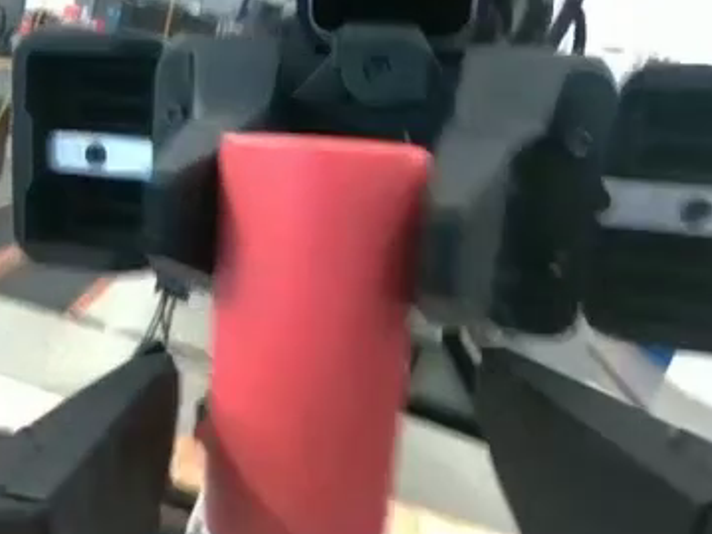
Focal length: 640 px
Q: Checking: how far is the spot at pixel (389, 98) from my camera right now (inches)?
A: Around 6.1 inches
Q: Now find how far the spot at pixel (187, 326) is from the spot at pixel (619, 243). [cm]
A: Around 280.4 centimetres
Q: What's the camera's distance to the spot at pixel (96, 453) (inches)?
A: Around 2.6 inches
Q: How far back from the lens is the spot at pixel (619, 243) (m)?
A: Around 0.144 metres
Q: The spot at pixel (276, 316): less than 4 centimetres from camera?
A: No
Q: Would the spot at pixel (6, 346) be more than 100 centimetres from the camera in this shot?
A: Yes
